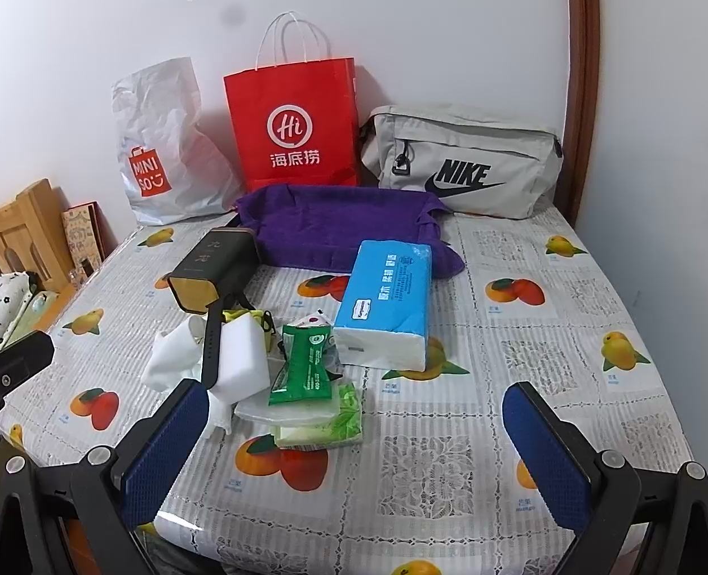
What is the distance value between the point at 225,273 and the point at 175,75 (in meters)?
0.393

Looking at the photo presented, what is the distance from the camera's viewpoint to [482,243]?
0.524 m

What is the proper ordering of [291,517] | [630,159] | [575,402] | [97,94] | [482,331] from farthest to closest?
1. [97,94]
2. [630,159]
3. [482,331]
4. [575,402]
5. [291,517]

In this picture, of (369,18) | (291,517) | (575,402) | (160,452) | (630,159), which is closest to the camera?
(160,452)

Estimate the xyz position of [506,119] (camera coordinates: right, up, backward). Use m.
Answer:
(0.279, 0.306, -0.537)

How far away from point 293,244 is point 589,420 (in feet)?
1.399

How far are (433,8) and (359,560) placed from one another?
2.761ft

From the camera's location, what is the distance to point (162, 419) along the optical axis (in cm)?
8.0

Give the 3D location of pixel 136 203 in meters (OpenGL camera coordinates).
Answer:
(-0.466, 0.179, -0.621)

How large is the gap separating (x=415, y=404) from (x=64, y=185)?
3.789 ft

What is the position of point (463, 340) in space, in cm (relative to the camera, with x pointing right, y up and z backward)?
(12.2, -5.9, -37.1)

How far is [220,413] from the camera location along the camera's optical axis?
11.04 inches

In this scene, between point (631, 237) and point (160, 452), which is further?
point (631, 237)

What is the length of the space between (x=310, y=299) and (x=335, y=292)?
0.033 meters

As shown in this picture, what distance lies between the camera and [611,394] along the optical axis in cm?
28.2

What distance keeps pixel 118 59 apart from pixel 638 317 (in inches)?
50.57

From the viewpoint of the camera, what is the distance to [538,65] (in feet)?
1.844

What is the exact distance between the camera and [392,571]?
0.192 metres

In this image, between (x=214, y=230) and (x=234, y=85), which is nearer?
(x=214, y=230)

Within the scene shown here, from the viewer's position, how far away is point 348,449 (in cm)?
28.0

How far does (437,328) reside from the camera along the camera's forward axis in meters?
0.387

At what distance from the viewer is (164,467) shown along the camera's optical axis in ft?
0.244

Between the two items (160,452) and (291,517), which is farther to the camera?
(291,517)
